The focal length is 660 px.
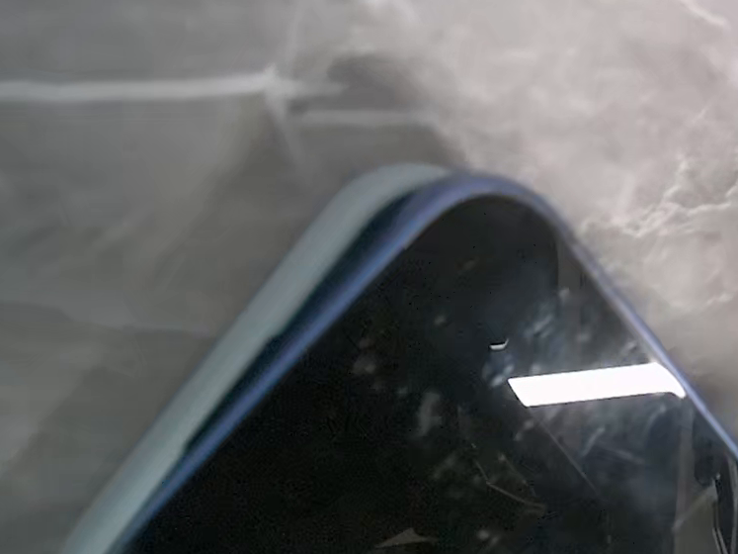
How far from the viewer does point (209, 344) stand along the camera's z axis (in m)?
0.092

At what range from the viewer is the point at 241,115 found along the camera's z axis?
89 millimetres

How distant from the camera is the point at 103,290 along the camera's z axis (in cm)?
8.7

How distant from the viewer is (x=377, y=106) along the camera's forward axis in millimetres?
94

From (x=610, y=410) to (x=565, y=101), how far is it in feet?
0.153

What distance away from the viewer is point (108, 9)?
0.084 metres

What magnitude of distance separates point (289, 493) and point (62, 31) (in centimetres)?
5.3

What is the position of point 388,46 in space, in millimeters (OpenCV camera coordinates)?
(4, -28, 94)

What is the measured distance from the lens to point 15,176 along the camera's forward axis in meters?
0.083

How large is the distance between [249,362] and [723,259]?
0.301 feet

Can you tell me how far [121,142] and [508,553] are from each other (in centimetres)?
6.8

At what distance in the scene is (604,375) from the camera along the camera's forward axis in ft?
0.285

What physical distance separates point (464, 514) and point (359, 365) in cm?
2.5

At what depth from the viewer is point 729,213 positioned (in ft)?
0.395

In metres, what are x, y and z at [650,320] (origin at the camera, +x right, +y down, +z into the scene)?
(0.053, 0.007, 0.117)

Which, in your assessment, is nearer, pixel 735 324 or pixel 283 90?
pixel 283 90

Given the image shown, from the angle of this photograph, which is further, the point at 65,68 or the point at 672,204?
the point at 672,204

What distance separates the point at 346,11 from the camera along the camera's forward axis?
9.1 centimetres

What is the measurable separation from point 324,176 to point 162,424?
0.035 m

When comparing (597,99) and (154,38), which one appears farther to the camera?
(597,99)

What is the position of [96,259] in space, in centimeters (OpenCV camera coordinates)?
(-2.9, -0.1, 8.6)
